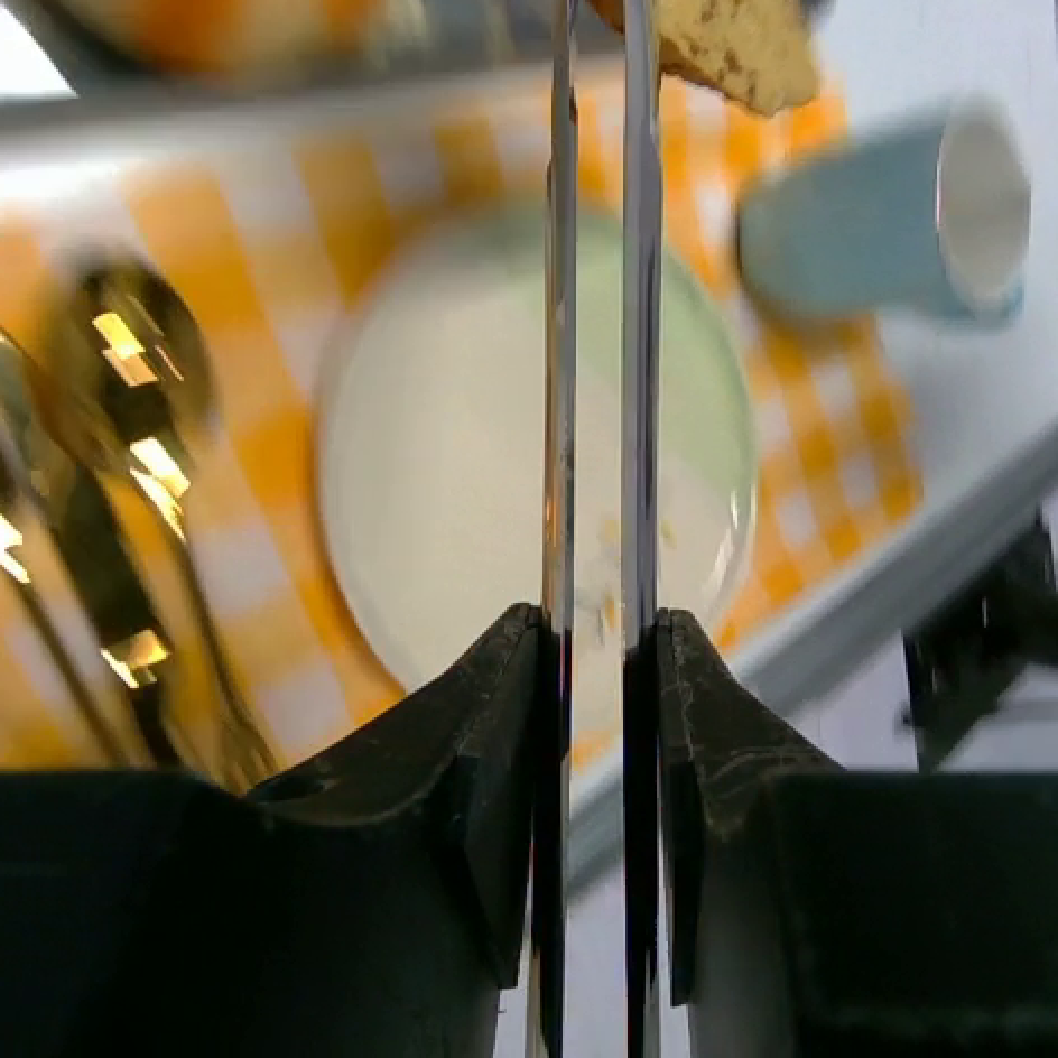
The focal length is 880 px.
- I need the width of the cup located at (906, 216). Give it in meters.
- 0.070 m
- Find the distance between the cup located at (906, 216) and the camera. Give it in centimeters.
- 34.1 cm
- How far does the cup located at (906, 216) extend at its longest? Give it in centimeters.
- 12.7 cm
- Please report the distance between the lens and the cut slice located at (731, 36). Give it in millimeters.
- 209 mm
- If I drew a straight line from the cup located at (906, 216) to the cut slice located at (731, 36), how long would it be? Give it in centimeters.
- 15.6 cm
